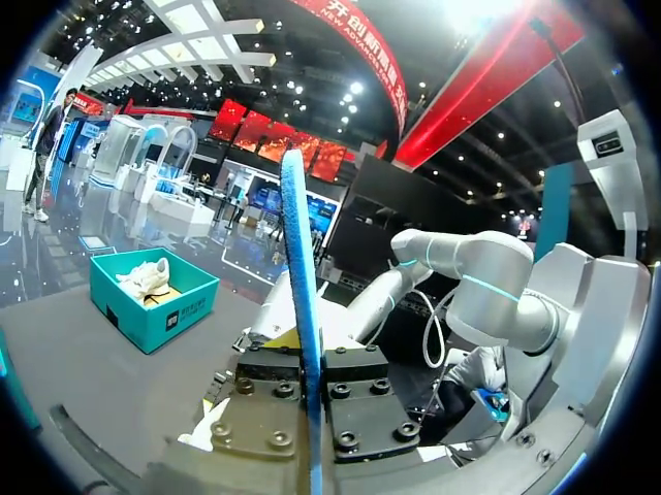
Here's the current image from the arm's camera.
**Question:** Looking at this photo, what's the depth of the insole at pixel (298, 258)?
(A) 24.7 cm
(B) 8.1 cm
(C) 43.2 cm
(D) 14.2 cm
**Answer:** (B) 8.1 cm

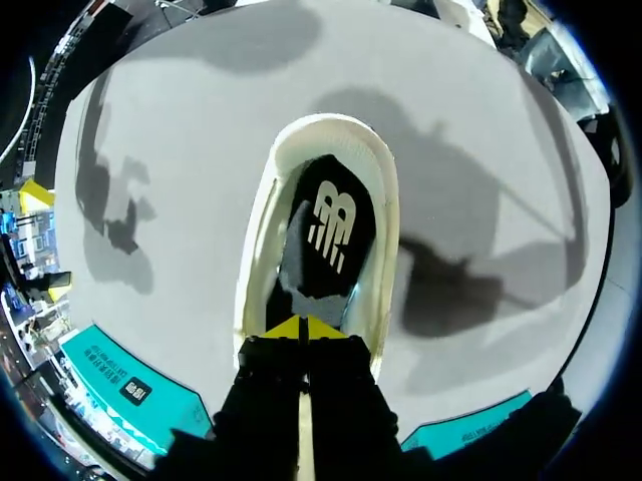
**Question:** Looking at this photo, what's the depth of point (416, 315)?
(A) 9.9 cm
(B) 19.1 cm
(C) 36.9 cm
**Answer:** (B) 19.1 cm

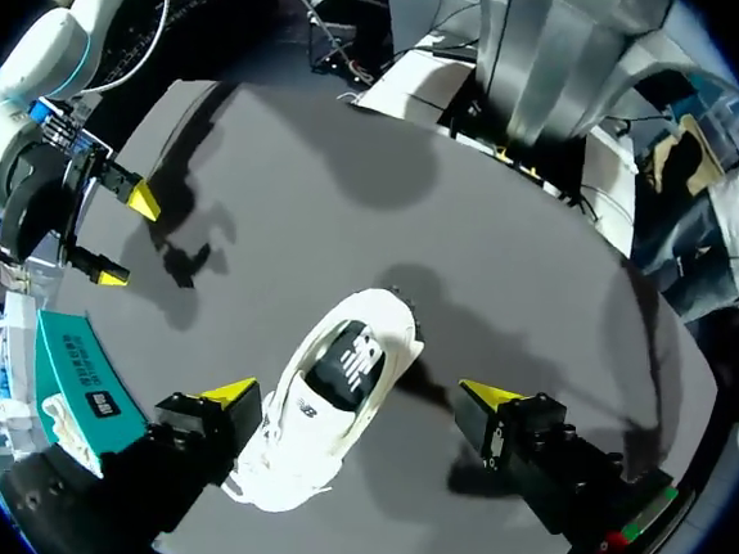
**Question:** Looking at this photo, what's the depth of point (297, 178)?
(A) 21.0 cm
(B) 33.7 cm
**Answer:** (B) 33.7 cm

